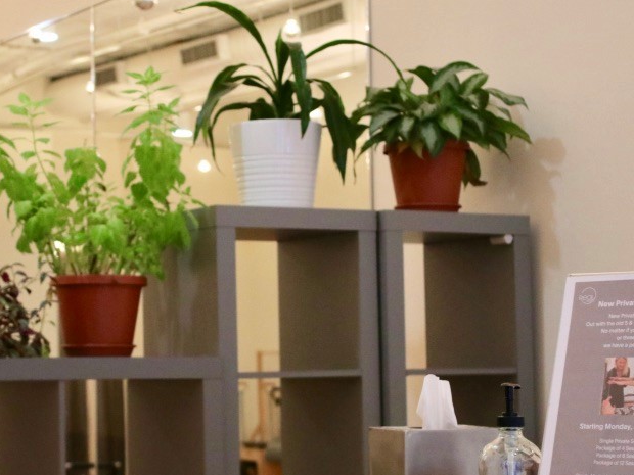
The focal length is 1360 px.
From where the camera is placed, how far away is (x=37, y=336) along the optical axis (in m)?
3.37

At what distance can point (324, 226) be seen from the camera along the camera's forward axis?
3.63 metres

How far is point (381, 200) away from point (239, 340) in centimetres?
72

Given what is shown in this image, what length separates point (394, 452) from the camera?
1.90m

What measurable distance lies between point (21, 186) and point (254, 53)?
1.57 meters

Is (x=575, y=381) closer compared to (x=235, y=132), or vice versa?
(x=575, y=381)

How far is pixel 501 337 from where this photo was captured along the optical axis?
3.95 m

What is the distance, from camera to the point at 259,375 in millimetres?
3562

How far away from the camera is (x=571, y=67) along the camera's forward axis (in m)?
3.85

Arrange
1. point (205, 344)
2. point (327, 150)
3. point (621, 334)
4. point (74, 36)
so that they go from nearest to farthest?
1. point (621, 334)
2. point (205, 344)
3. point (327, 150)
4. point (74, 36)

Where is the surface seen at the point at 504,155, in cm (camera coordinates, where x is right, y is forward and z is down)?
(55, 401, -24)

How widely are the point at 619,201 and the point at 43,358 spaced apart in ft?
5.22

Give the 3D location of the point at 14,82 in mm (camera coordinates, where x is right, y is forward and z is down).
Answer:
(-1409, 6305, -725)

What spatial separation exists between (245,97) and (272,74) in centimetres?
93

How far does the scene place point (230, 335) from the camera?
11.5ft

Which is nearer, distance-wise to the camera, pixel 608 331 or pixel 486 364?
pixel 608 331

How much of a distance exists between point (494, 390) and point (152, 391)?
1006mm

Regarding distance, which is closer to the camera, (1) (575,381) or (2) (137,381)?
(1) (575,381)

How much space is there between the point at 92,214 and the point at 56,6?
282cm

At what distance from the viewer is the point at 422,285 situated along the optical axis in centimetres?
426

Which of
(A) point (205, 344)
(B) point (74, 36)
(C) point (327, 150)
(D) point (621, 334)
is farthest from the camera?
(B) point (74, 36)

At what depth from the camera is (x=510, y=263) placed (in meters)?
3.91

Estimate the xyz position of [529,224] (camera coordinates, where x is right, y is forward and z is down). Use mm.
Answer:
(614, 3943, -38)
